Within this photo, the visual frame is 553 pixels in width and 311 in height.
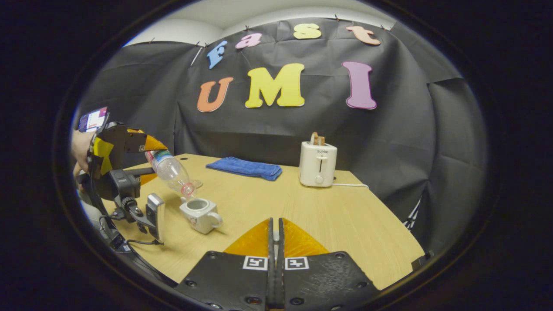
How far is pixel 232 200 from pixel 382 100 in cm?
78.9

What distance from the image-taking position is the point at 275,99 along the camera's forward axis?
0.707 meters

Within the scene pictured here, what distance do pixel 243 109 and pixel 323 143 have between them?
1.724ft

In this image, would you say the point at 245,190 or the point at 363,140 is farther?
the point at 363,140

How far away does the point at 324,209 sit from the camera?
1.083 feet

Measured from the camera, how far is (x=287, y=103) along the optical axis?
0.684 m

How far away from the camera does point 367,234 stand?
7.87 inches

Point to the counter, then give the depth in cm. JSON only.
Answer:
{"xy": [346, 216], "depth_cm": 28.3}

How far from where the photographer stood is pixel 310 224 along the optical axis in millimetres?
265

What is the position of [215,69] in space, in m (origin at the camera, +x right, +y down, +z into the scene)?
(-0.489, -0.782, 0.831)

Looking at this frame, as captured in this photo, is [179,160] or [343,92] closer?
[343,92]

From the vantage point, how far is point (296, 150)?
720mm

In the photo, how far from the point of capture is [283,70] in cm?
65.2

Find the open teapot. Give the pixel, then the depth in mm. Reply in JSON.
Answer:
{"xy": [200, 214], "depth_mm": 193}

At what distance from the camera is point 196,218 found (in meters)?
0.187

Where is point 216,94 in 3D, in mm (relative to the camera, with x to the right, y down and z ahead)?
(-427, -492, 835)

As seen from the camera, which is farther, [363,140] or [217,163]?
[217,163]

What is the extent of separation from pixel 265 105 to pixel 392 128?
691mm

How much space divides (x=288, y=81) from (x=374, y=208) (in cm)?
75.5
